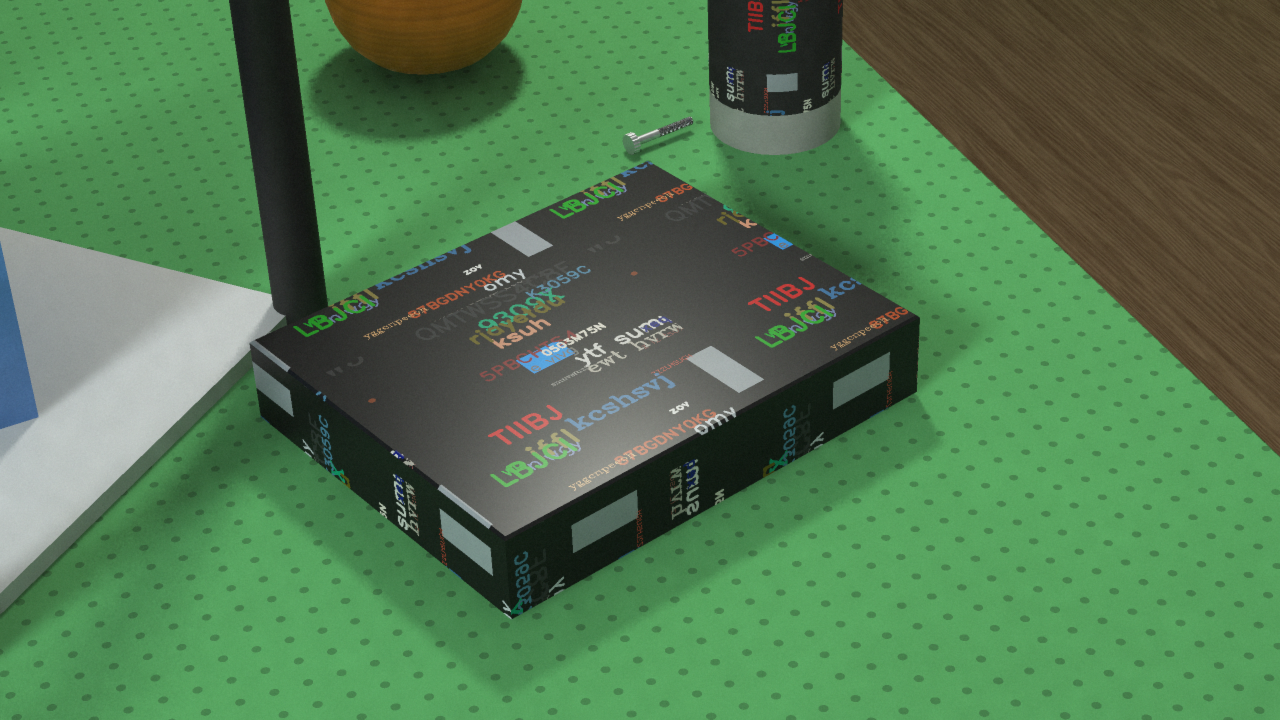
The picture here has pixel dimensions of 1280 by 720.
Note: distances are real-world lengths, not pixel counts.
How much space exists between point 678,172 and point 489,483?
8.22 inches

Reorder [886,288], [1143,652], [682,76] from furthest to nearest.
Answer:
[682,76], [886,288], [1143,652]

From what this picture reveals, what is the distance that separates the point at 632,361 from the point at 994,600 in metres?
0.12

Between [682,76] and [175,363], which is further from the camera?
[682,76]

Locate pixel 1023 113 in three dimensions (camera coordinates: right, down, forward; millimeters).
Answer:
(329, -211, 2066)

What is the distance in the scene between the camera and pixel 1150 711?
1.920 feet

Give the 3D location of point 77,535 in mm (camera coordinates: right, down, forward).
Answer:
(-152, 48, 653)

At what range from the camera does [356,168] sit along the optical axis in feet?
2.66

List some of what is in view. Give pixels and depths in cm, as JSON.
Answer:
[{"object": "box", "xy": [583, 380], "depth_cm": 65.8}]

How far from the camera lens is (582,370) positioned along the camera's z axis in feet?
2.17

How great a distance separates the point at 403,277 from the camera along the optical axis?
0.70 meters

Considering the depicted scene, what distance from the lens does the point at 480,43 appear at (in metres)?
0.84

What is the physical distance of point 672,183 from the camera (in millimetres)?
742

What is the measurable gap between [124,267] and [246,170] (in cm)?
7.4

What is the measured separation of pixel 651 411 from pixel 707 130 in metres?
0.20

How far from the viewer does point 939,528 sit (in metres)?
0.65

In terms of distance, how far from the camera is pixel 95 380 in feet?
2.31
